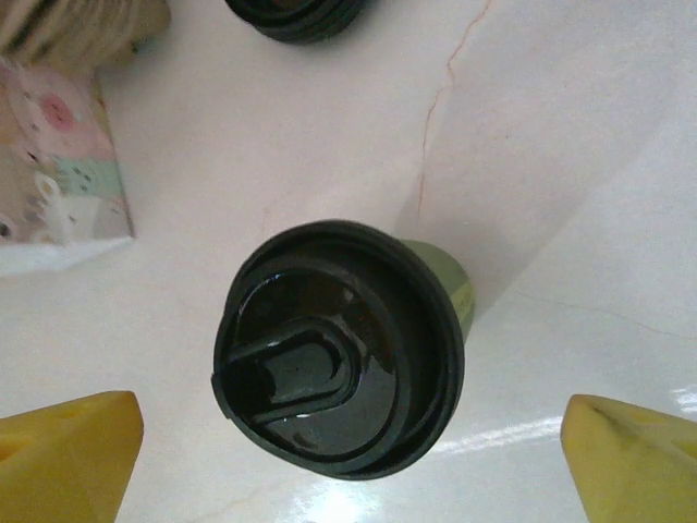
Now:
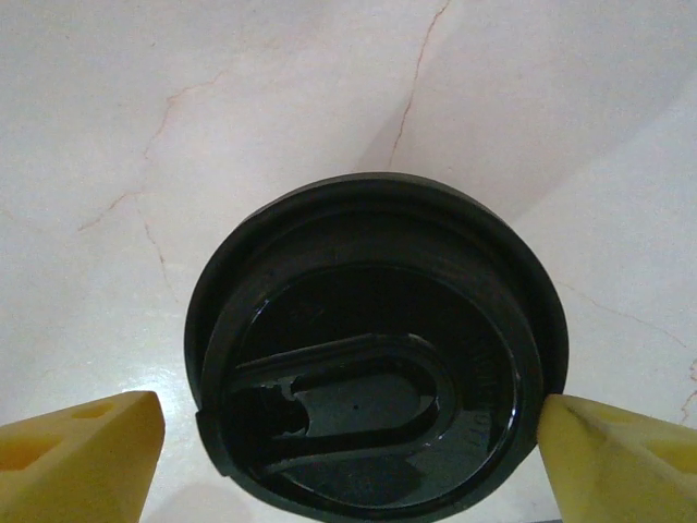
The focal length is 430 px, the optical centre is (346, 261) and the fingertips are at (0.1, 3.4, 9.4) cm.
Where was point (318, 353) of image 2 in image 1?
[274, 332]
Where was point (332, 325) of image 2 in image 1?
[280, 313]
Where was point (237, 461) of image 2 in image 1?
[234, 409]
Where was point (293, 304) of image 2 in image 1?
[257, 303]
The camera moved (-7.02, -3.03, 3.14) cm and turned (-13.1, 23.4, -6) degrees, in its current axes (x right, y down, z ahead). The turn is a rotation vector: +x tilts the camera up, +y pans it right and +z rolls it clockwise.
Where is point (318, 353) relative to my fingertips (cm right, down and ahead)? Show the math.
Match in image 1: (274, 332)
Lens distortion: small
Without the rotation = (274, 332) rotated by (13.1, -23.4, 6) degrees = (66, 216)
Disparity in x = 66 − 318 = -252 px
Pixels from centre = 66 − 346 = -280 px
Depth = (focal length × move right − pixels from centre × move ahead) / disparity = (430 × (-7.02) − (-280) × 3.14) / (-252) = (-3018.6 − (-879.2)) / (-252) = -2139.4 / (-252) = 8.5 cm
Right of the camera = (x − centre x) × depth / focal length = (318 − 346) × 8.5 / 430 = -0.6 cm
Down from the camera = (y − centre y) × depth / focal length = (353 − 261) × 8.5 / 430 = 1.8 cm
Offset = (right, down, depth) − fingertips = (-0.6, 1.8, 8.5) − (0.1, 3.4, 9.4) = (-0.7, -1.6, -0.9) cm
If I closed now, would that point be between the fingertips? maybe
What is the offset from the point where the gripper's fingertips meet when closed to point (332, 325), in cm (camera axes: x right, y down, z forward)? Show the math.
Match in image 1: (280, 313)
Lens distortion: small
Without the rotation = (280, 313) rotated by (13.1, -23.4, 6) degrees = (75, 194)
Disparity in x = 75 − 332 = -257 px
Pixels from centre = 75 − 346 = -271 px
Depth = (focal length × move right − pixels from centre × move ahead) / disparity = (430 × (-7.02) − (-271) × 3.14) / (-257) = (-3018.6 − (-850.94)) / (-257) = -2167.66 / (-257) = 8.4 cm
Right of the camera = (x − centre x) × depth / focal length = (332 − 346) × 8.4 / 430 = -0.3 cm
Down from the camera = (y − centre y) × depth / focal length = (325 − 261) × 8.4 / 430 = 1.3 cm
Offset = (right, down, depth) − fingertips = (-0.3, 1.3, 8.4) − (0.1, 3.4, 9.4) = (-0.4, -2.1, -1.0) cm
If I closed now, would that point be between the fingertips? no
